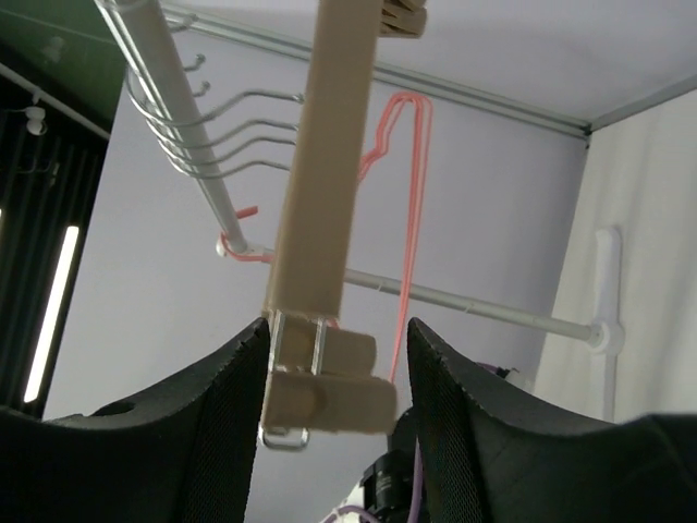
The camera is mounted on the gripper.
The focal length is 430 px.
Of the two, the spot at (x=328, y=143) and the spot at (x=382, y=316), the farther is the spot at (x=382, y=316).
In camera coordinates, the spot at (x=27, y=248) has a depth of 2.394 meters.
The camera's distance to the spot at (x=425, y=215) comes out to 0.887 meters.
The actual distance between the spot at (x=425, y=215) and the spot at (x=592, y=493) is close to 0.864 meters.
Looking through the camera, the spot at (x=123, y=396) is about 0.840 meters away.
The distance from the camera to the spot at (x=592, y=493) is 0.042 meters.
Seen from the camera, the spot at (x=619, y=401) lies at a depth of 0.632 meters.
